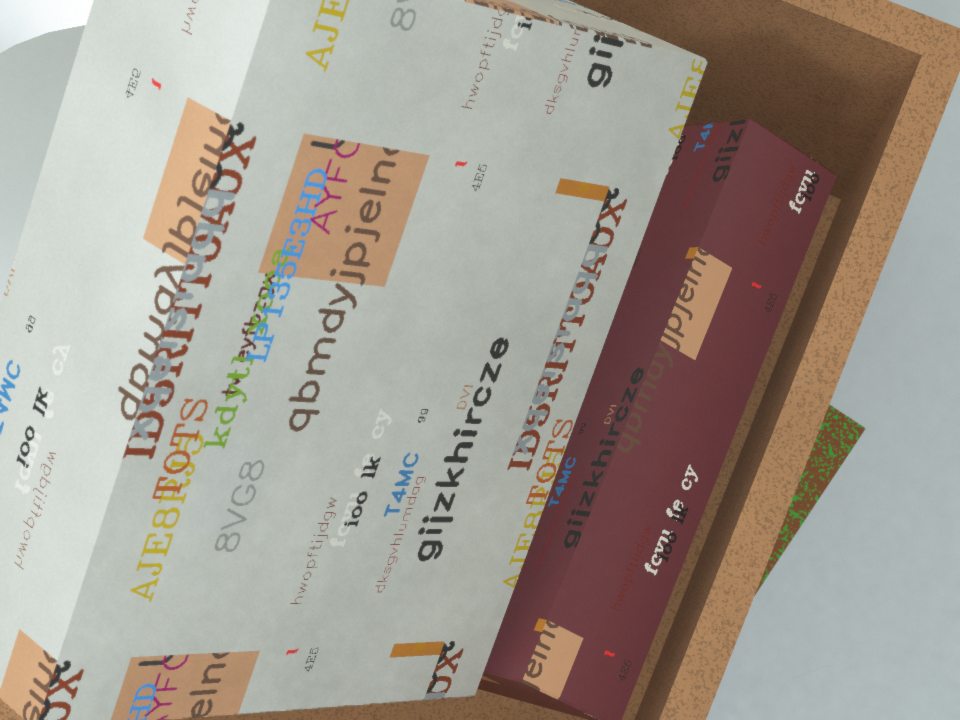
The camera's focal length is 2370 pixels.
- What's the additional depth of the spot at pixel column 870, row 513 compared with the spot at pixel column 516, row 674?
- 6.5 inches
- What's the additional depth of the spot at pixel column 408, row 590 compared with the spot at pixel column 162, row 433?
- 3.5 inches
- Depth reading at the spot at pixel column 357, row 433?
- 24.3 inches
